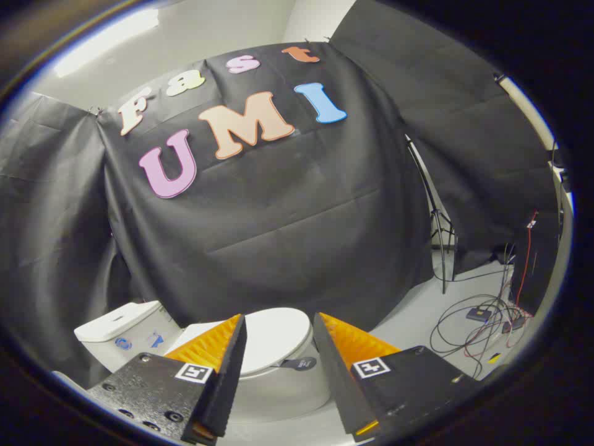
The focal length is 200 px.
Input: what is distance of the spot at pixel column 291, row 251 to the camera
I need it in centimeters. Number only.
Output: 69.9
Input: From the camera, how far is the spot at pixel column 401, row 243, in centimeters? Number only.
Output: 75.9
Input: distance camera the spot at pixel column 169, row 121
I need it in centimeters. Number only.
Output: 71.0
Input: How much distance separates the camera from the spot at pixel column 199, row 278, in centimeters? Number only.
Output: 67.2
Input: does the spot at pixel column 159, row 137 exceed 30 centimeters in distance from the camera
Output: yes
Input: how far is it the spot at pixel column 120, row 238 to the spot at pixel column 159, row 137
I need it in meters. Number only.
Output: 0.579
